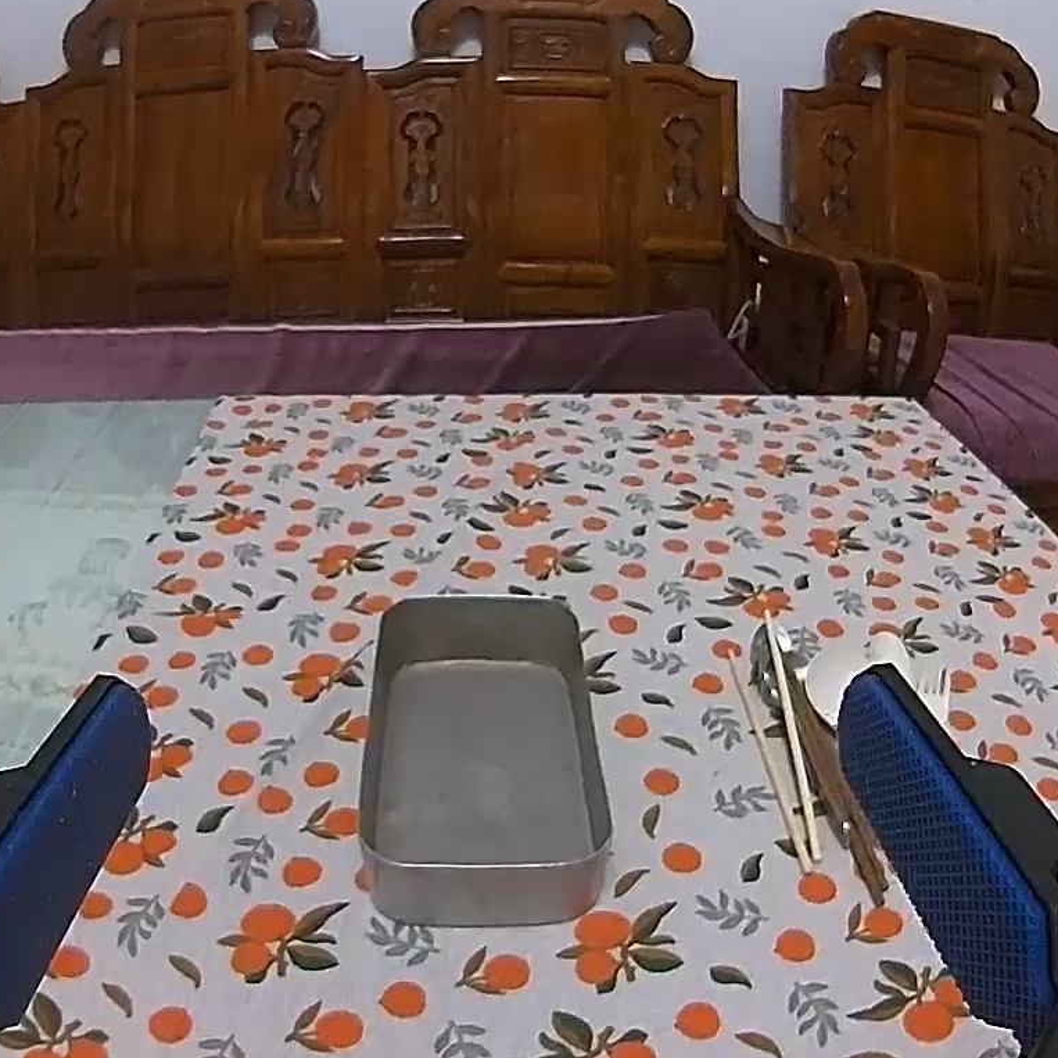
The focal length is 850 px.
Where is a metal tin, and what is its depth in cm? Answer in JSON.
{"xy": [483, 806], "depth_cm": 44.4}
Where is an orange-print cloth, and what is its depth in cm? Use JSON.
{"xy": [738, 1057], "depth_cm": 30.2}
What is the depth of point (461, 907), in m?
0.366
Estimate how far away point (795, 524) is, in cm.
72.5
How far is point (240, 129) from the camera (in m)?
1.490
